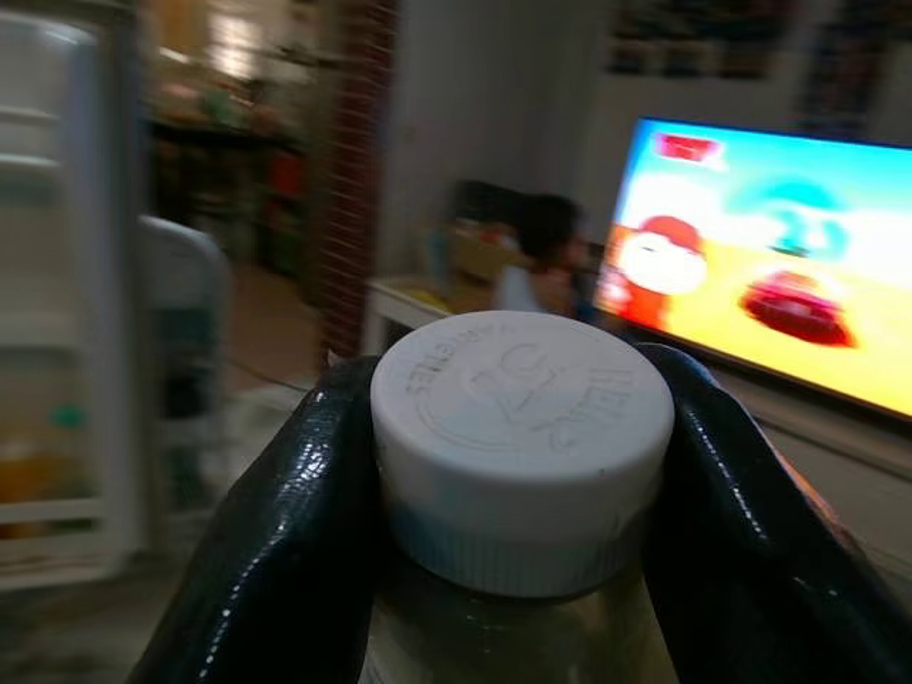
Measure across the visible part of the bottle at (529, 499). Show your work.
Physical span: about 3.1 cm
Edges: (384, 495), (649, 504)
Span in pixels = sqrt((649 - 384)^2 + (504 - 495)^2) = 265 px
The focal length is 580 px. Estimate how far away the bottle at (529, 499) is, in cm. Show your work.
Depth = focal length * physical span / span in pixels = 580 * 3.1 / 265 = 6.8 cm
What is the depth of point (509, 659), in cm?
7.1
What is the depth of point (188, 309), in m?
0.92
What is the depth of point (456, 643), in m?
0.07
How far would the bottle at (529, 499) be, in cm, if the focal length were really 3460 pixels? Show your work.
Depth = focal length * physical span / span in pixels = 3460 * 3.1 / 265 = 40.5 cm
